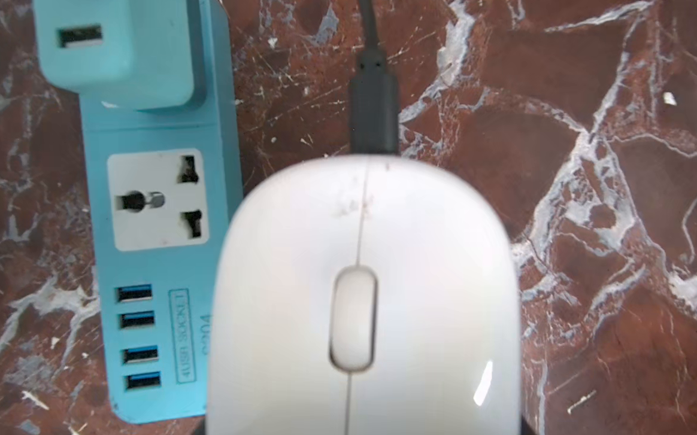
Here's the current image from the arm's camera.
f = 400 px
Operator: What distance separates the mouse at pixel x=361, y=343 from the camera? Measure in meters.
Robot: Close to 0.068 meters.
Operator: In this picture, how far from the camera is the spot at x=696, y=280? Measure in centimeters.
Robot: I'd estimate 20.6 centimeters.
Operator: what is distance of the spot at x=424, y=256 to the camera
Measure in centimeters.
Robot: It's about 7.0 centimeters away.
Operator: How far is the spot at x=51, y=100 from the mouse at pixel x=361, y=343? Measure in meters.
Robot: About 0.184 meters, straight-line.
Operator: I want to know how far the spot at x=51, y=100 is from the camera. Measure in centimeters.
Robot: Around 17.9 centimeters.
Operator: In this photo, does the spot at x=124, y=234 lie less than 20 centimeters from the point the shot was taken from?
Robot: Yes.
